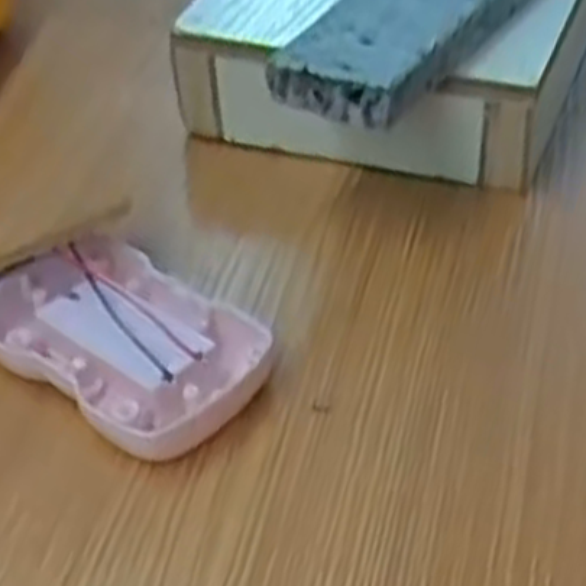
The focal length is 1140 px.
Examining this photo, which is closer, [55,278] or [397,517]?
[397,517]

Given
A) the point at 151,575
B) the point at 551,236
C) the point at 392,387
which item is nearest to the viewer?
the point at 151,575

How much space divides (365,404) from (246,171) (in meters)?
0.135

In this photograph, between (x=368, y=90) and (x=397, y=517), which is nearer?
(x=397, y=517)

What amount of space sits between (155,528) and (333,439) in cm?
5.6

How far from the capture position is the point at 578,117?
459 millimetres

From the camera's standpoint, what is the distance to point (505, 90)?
378 mm

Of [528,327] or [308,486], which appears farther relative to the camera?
[528,327]

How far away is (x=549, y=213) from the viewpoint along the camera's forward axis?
0.402m

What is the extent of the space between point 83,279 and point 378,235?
0.100 metres

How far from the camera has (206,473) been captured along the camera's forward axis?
31.6 centimetres

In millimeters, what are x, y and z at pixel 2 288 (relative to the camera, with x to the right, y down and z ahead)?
(-89, -1, 360)

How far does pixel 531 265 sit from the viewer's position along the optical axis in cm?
38.2

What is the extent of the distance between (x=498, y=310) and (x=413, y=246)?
38 mm

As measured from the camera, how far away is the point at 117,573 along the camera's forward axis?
29.0 cm

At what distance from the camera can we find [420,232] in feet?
1.282

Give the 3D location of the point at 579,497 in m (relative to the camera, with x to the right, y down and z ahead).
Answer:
(0.077, 0.055, 0.300)

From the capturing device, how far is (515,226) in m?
0.393

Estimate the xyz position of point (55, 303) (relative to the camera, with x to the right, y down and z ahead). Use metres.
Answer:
(-0.072, 0.003, 0.353)

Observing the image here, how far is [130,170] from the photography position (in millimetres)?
513

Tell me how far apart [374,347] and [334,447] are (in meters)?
0.039

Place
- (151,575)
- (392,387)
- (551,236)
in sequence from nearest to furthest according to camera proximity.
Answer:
(151,575)
(392,387)
(551,236)

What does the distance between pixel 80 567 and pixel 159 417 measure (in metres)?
0.052
